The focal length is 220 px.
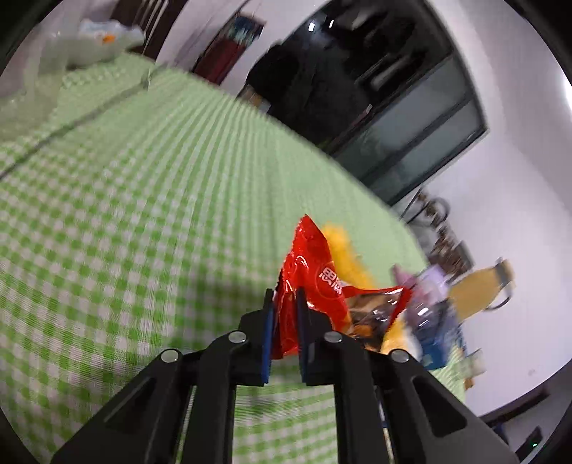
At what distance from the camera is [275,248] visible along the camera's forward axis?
218mm

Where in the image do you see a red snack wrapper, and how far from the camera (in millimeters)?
[315, 282], 128 millimeters

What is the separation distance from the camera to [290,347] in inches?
4.14

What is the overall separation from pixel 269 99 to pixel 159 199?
0.81m

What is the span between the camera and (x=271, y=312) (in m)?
0.10

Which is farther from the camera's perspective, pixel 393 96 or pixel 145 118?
pixel 393 96

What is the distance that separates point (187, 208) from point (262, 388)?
0.15 metres

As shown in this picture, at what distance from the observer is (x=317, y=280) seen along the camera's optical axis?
129mm

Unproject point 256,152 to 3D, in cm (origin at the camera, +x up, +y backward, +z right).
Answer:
(13.0, -30.3, -4.0)

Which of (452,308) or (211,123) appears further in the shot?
(452,308)

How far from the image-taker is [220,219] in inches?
7.47

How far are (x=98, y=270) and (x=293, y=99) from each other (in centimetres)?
86.1

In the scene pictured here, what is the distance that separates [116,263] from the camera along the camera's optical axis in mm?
108

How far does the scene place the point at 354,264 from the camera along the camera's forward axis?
255mm

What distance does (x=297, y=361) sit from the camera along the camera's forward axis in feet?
0.52

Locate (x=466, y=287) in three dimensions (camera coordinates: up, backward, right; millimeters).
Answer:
(-149, -523, 596)

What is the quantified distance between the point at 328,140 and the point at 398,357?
1017mm

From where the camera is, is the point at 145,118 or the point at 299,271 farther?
the point at 145,118
